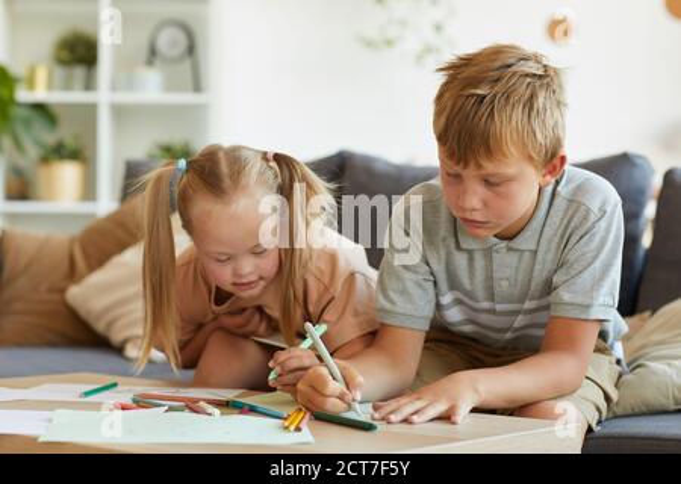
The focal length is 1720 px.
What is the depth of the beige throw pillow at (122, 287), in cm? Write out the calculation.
Edge pixels: (77, 314), (189, 237)
Real size across the line of sight: about 21.3 cm
Size in the image = sqrt((189 - 77)^2 + (314 - 237)^2) = 136 px
Distance from the camera = focal length * real size / size in the image = 1720 * 21.3 / 136 = 269.4 cm
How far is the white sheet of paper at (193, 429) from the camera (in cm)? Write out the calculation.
Edge pixels: (47, 425), (309, 429)
Real size across the line of sight: about 24.4 cm
Size in the image = sqrt((309 - 47)^2 + (429 - 425)^2) = 262 px
Distance from the camera = focal length * real size / size in the image = 1720 * 24.4 / 262 = 160.2 cm
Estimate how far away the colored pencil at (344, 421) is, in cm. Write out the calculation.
Edge pixels: (312, 413), (377, 427)
Real size across the line of sight: about 6.4 cm
Size in the image = sqrt((377 - 312)^2 + (427 - 413)^2) = 66 px
Distance from the camera = focal length * real size / size in the image = 1720 * 6.4 / 66 = 166.8 cm
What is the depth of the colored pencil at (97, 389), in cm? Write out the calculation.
Edge pixels: (80, 396), (118, 383)
Real size across the line of sight: about 4.3 cm
Size in the image = sqrt((118 - 80)^2 + (396 - 383)^2) = 40 px
Distance from the camera = focal length * real size / size in the image = 1720 * 4.3 / 40 = 184.9 cm
